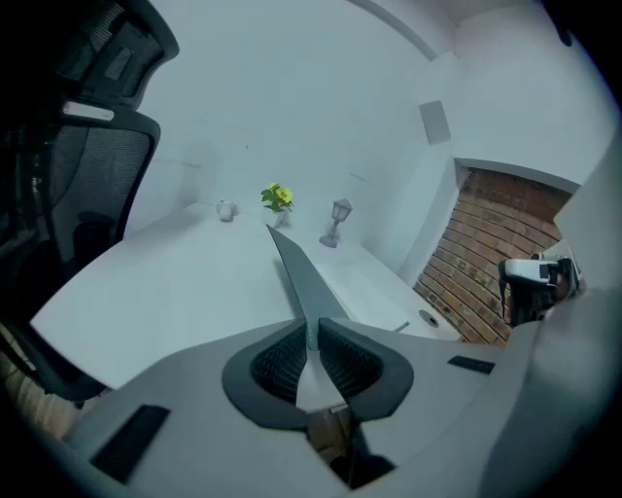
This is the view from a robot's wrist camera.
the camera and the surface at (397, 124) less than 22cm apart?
No.
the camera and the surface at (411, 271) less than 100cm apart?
Yes.
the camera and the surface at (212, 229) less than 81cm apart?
Yes.
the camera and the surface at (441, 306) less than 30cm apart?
No.
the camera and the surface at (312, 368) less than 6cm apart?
No.
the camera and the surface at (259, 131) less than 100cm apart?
Yes.
